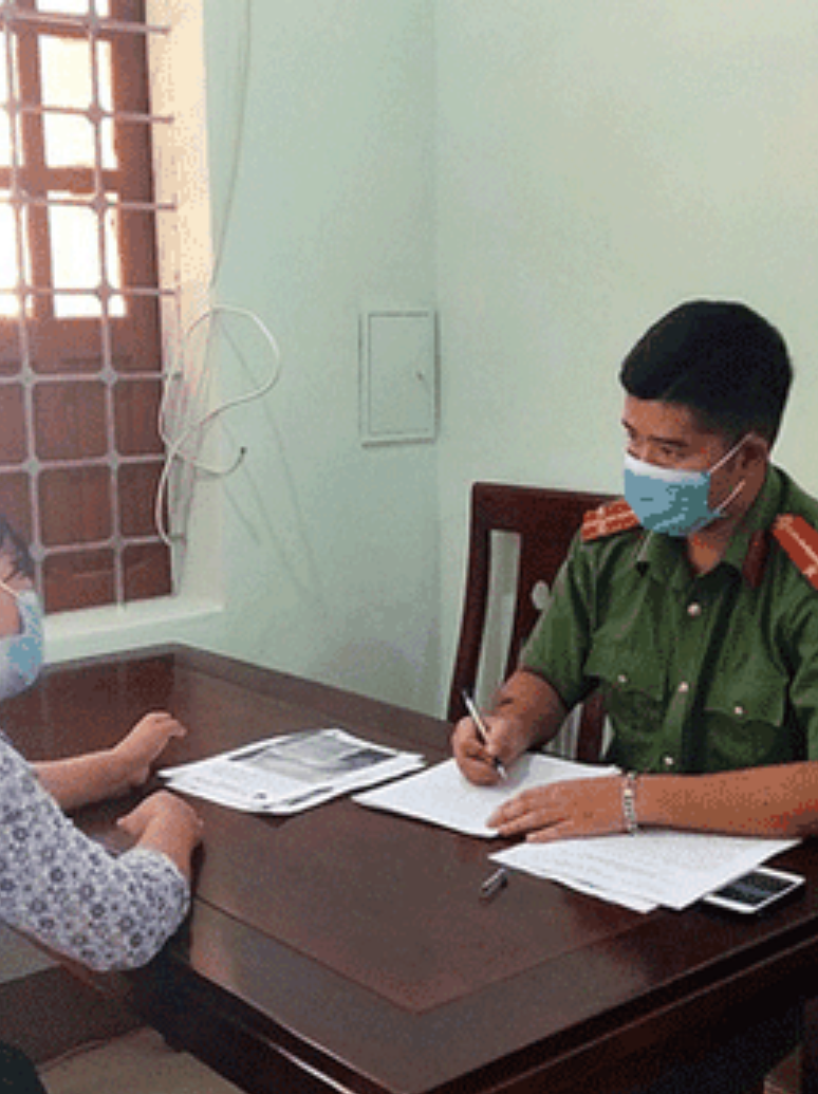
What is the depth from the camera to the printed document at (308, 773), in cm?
162.8
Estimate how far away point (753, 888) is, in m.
1.242
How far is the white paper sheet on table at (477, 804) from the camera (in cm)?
154.1
